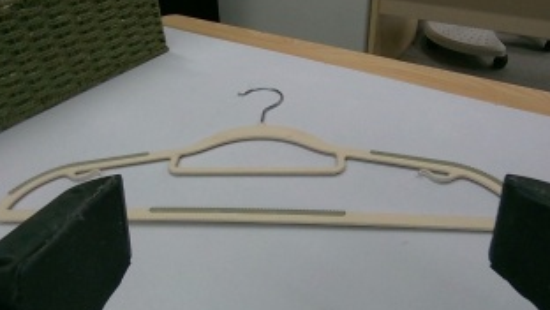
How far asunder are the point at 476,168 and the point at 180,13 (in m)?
1.33

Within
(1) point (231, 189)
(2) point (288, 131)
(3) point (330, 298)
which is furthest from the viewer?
(2) point (288, 131)

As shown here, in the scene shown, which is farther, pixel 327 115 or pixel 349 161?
pixel 327 115

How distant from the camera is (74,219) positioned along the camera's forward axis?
0.229ft

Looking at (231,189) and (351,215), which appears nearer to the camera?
(351,215)

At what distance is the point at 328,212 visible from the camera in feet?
0.92

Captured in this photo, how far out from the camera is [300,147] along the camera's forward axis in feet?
1.15

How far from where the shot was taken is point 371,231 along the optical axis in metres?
0.27

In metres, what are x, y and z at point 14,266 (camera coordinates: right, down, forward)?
(-0.039, 0.017, 0.056)

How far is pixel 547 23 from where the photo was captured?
118.0 centimetres

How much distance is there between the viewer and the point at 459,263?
24.2cm

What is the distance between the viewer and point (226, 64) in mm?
502

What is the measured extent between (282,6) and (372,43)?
407 mm

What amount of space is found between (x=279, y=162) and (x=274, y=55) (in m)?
0.23

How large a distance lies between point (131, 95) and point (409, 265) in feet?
1.17

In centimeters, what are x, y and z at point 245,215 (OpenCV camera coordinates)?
(-2.1, 4.5, 28.2)

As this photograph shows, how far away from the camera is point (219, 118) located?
0.40m

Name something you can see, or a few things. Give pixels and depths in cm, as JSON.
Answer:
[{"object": "basket", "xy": [7, 32], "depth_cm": 38.1}]
